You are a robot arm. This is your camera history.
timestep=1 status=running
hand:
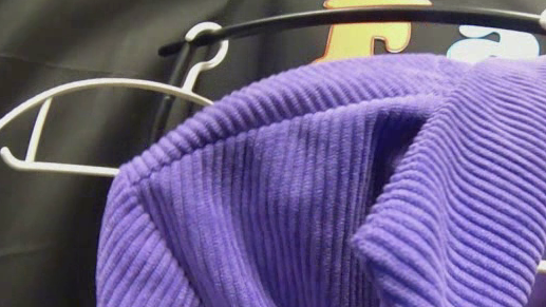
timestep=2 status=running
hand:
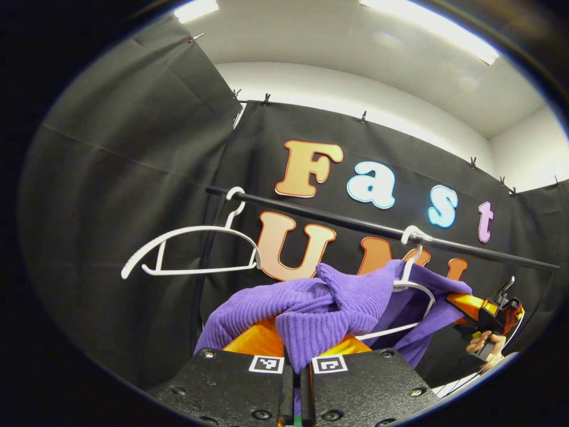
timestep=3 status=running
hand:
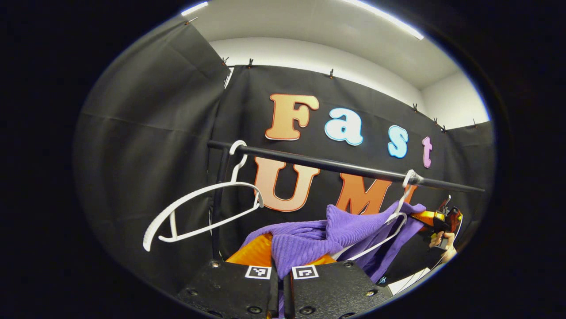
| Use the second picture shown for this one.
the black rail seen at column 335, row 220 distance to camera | 11 in. |
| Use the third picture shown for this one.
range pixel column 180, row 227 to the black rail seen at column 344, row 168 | 28 in. |
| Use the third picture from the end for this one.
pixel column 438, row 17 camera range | 8 in. |
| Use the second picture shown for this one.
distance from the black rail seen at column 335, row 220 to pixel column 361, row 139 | 30 in. |
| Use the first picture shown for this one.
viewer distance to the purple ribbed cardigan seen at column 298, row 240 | 4 in. |
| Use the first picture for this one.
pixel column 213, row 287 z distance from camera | 4 in. |
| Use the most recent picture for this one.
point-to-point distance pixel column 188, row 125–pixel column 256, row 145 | 14 in. |
